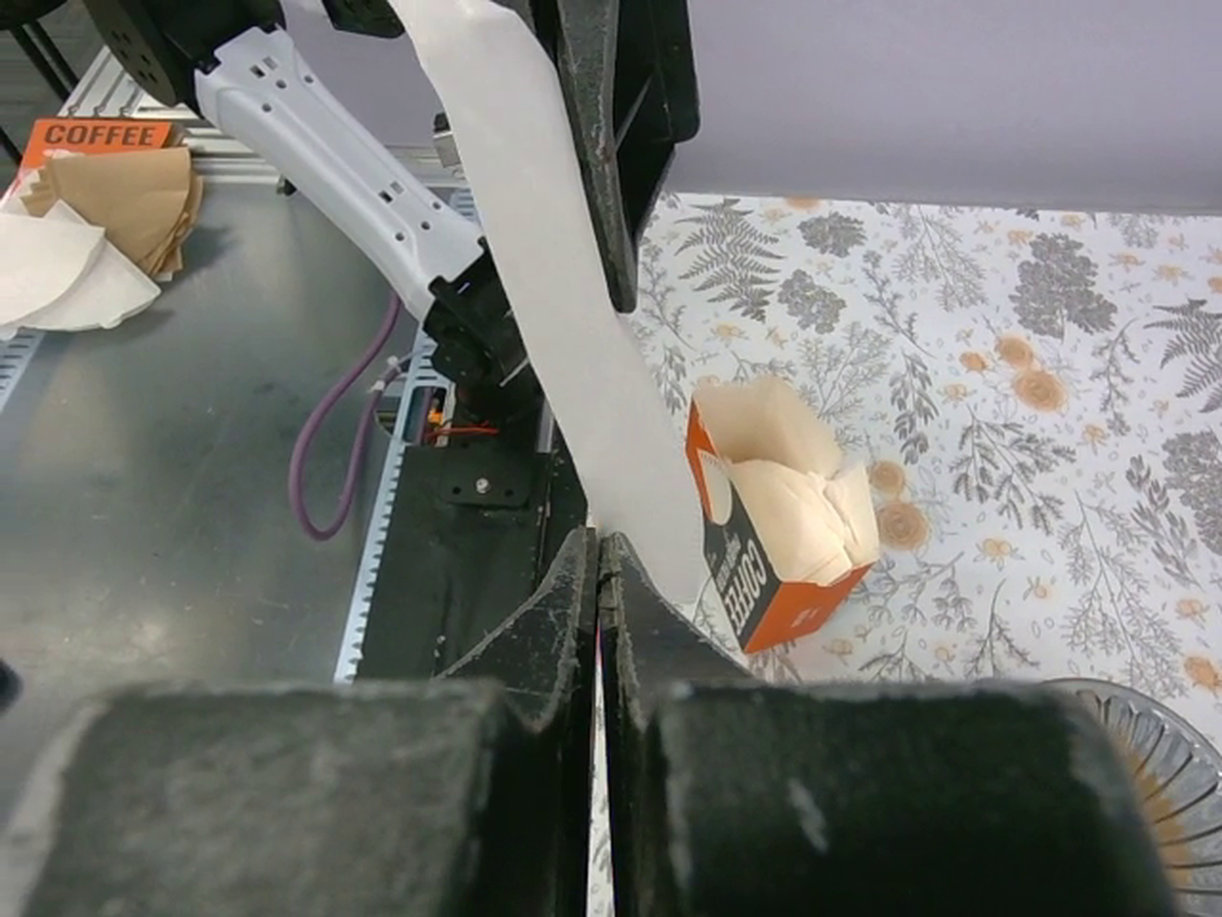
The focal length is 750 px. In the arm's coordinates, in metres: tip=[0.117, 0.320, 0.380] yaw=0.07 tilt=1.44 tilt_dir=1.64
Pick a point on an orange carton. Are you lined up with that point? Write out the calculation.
Orange carton: at (791, 535)
Spot straight below the gripper: (605, 802)
Offset right in the image: about 0.110 m
Offset up in the image: about 0.130 m
Image right, in the arm's axes = (cos(yaw), sin(yaw)) = (cos(0.07), sin(0.07)) = (0.998, 0.070)
Image up, in the arm's axes = (-sin(yaw), cos(yaw)) = (-0.070, 0.998)
Move = offset right * image right + offset up * image up = 0.110 * (0.998, 0.070) + 0.130 * (-0.070, 0.998) = (0.101, 0.137) m
Goal = tip + move = (0.117, 0.320) + (0.101, 0.137) = (0.218, 0.457) m
Distance to move = sqrt(0.101^2 + 0.137^2) = 0.170 m
Lined up (within 0.02 m)? 0.170 >= 0.02, so no
